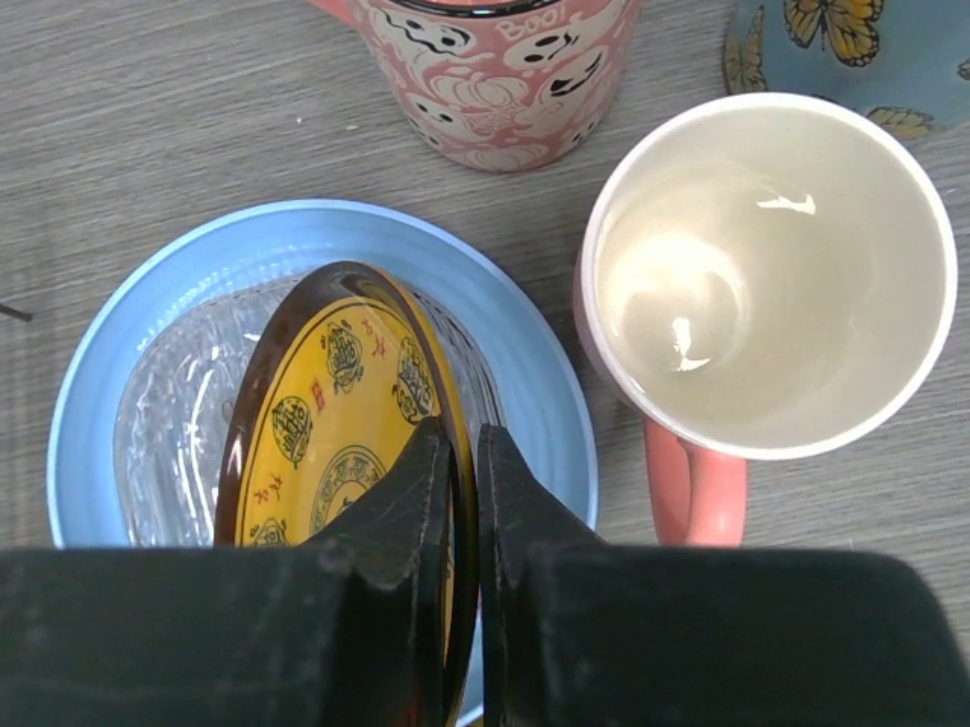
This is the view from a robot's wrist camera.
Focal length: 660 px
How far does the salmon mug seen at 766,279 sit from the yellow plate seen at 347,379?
Approx. 14.4 cm

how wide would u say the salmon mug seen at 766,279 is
Approx. 8.2 cm

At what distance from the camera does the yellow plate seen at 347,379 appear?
Approx. 17.7 cm

